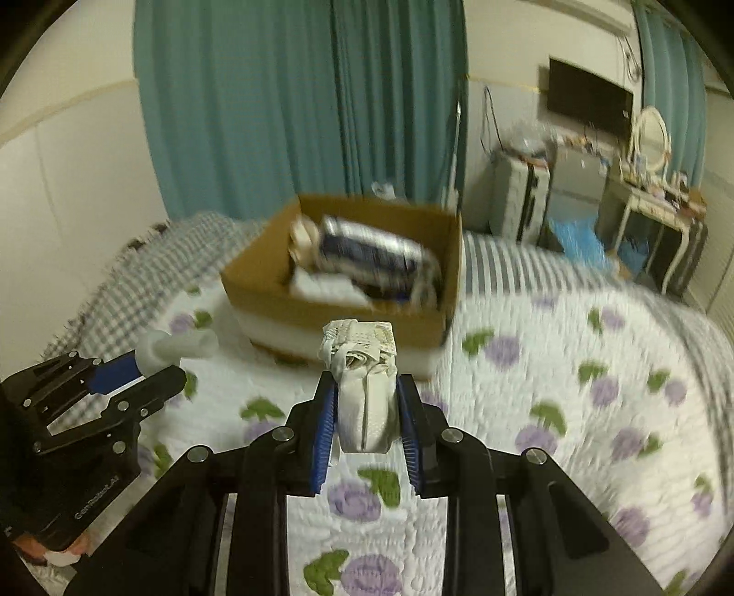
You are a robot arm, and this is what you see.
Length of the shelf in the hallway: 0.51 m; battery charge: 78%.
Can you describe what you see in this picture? A black gripper holds a cream-coloured cloth item over a bed with a floral cover, with an open cardboard box on the bed, teal curtains behind it, and a dressing table and wall-mounted screen at the back right.
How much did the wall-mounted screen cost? I can't tell from the photo.
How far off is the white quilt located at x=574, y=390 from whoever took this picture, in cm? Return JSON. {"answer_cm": 24.1}
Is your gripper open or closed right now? My gripper is closed around a folded, cream-coloured cloth item.
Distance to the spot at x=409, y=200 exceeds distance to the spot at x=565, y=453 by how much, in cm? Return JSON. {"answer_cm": 186.4}
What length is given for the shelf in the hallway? 0.51 m
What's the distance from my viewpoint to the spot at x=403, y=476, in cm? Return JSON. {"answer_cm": 22.1}
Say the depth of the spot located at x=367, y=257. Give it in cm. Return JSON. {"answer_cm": 29.9}
